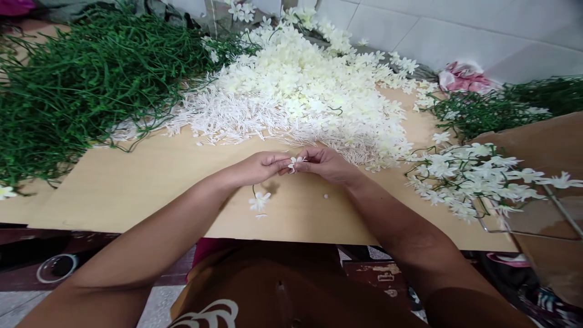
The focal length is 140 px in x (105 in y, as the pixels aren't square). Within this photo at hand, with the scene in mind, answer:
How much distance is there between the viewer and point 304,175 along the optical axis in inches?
10.43

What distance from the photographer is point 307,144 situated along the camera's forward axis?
290 mm

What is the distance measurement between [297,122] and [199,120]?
18.9 centimetres

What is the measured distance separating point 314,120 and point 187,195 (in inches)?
10.71

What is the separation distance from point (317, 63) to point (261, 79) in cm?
14.6

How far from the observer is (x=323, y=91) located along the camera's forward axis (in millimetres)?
315

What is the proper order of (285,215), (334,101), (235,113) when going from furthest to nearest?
1. (334,101)
2. (235,113)
3. (285,215)

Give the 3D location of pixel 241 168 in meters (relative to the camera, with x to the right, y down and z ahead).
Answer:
(-0.062, 0.006, 0.193)

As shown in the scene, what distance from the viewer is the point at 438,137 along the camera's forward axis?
343 mm

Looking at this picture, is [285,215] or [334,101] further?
[334,101]

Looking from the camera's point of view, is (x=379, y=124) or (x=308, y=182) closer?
(x=308, y=182)

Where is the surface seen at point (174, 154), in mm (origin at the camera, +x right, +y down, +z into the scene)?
(-199, -23, 252)

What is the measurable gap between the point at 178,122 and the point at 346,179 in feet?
1.079

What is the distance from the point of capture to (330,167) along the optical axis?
0.682 feet

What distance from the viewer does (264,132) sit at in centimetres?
29.4

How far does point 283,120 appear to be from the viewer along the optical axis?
299 millimetres

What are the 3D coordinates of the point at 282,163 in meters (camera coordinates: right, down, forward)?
(-0.006, -0.002, 0.214)

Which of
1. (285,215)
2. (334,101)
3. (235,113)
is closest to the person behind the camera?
(285,215)

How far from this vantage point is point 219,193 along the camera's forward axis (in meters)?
0.191

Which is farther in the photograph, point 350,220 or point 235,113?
point 235,113

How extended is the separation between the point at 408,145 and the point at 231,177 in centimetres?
37.7

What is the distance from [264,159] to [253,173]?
1.20 inches

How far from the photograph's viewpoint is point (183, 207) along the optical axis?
16.9cm
